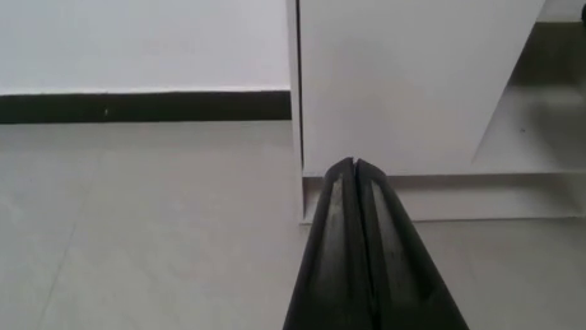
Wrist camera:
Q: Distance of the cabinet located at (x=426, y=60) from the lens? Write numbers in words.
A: nineteen inches
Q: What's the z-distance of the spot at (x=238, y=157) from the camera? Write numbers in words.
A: thirty-two inches
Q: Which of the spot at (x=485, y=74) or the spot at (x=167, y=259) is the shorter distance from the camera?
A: the spot at (x=485, y=74)
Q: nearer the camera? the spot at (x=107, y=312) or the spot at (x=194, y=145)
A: the spot at (x=107, y=312)
